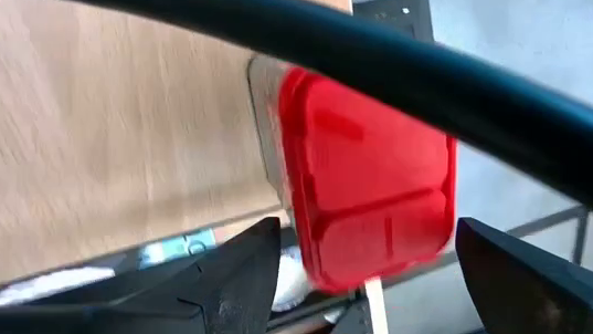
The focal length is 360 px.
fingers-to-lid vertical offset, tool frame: 0.027 meters up.
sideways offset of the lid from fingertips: 0.002 meters left.
